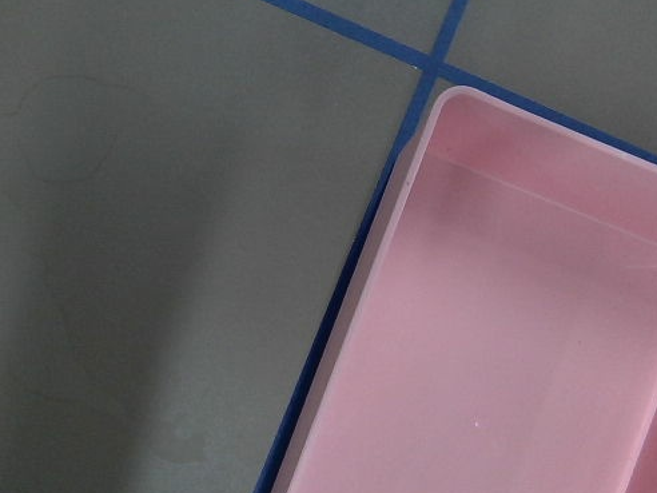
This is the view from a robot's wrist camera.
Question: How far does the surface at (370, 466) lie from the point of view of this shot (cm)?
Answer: 39.2 cm, roughly.

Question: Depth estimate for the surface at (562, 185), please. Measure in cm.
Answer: 37.4 cm, roughly.

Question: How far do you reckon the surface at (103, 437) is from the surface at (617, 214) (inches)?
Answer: About 13.7 in apart.

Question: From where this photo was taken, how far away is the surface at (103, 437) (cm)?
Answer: The depth is 37.5 cm.

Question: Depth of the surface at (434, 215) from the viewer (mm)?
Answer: Maybe 399 mm.

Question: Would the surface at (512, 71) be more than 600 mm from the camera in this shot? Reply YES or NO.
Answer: NO

